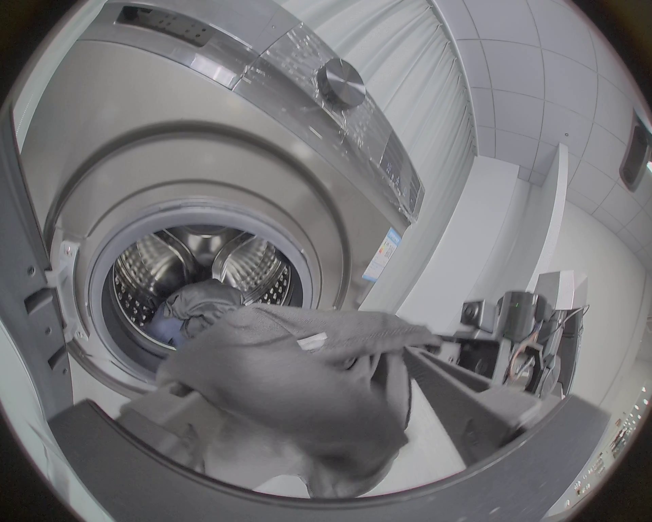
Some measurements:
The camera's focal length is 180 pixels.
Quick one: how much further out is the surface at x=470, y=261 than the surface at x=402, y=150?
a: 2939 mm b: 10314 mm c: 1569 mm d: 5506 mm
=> c
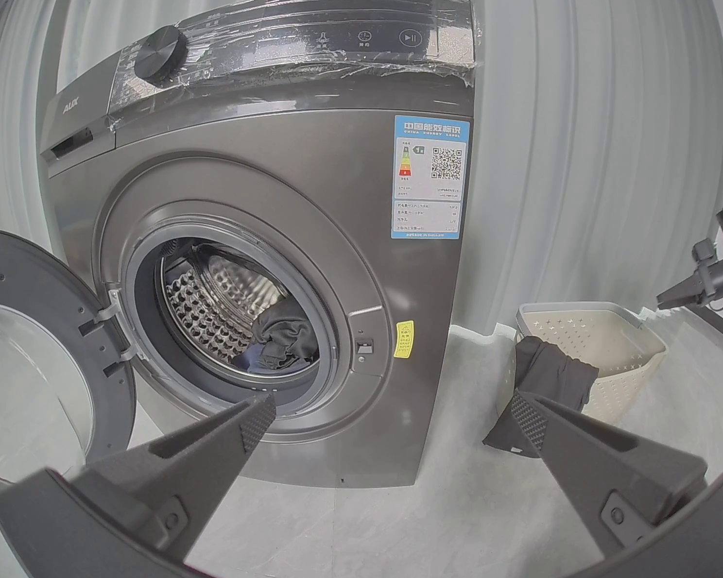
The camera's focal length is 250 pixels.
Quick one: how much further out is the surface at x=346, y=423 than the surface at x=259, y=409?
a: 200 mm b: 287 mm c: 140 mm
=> b
